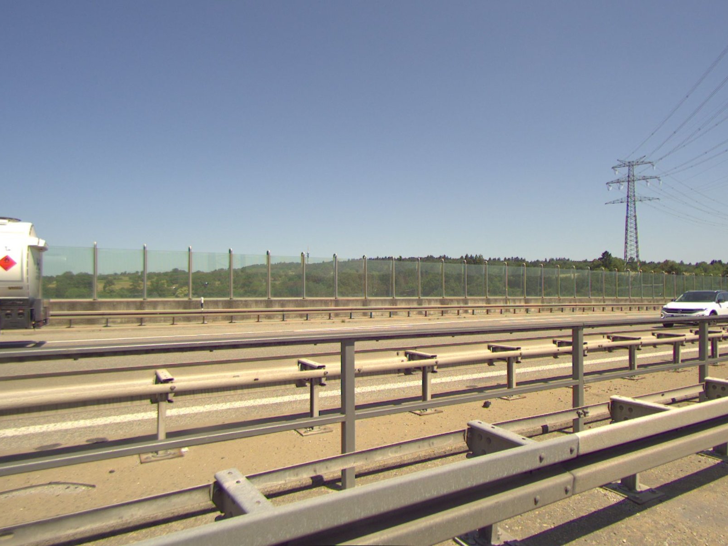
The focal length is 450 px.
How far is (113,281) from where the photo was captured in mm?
20275

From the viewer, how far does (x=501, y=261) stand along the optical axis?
109 feet

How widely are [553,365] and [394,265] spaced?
19864 mm

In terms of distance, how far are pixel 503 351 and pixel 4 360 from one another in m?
9.83

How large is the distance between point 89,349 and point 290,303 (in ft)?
44.4

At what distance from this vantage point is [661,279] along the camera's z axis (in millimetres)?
44336

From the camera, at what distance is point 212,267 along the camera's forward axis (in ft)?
175

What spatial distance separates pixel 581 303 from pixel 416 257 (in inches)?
635

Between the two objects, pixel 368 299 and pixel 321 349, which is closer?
pixel 321 349

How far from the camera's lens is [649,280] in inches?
1703

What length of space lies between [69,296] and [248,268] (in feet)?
143

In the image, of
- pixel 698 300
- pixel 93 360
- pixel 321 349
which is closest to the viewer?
pixel 93 360

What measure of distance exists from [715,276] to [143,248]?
2280 inches

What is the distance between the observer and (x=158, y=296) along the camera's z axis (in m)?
21.1

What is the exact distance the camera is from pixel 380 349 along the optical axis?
35.4 ft

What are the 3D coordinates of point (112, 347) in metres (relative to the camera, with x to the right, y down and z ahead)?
(-6.47, 1.85, 11.47)

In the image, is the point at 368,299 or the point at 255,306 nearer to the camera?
the point at 255,306

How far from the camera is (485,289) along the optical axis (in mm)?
32017

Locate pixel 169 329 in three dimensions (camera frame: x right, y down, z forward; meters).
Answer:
(-7.49, 2.11, 17.25)

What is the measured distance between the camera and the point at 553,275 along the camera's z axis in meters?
36.3

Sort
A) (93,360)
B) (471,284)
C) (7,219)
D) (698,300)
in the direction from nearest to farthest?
(93,360)
(7,219)
(698,300)
(471,284)

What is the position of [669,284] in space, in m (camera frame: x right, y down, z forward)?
(30.85, 1.10, 45.30)

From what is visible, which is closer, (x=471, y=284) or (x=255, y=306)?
(x=255, y=306)
